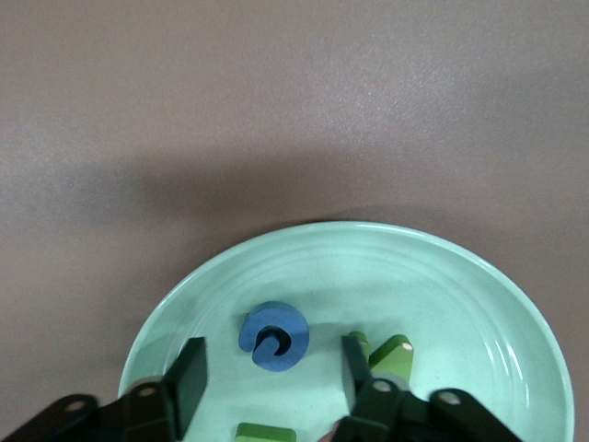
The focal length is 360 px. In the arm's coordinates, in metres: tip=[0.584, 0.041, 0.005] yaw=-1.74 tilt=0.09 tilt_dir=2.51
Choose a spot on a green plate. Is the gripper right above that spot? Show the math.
Green plate: at (460, 275)
Where the gripper would land: (273, 352)
Error right in the image ≈ 0.082 m
Error up in the image ≈ 0.038 m
Image right, in the arm's axes = (cos(yaw), sin(yaw)) = (cos(-1.74), sin(-1.74)) = (-0.168, -0.986)
Image up, in the arm's axes = (-sin(yaw), cos(yaw)) = (0.986, -0.168)
Move = error right × image right + error up × image up = 0.082 × (-0.168, -0.986) + 0.038 × (0.986, -0.168) = (0.024, -0.087) m
New position = tip + move = (0.584, 0.041) + (0.024, -0.087) = (0.608, -0.046) m
Distance to move = √(0.024² + (-0.087)²) = 0.090 m
Lined up (within 0.02 m)? 0.090 ≥ 0.02, so no
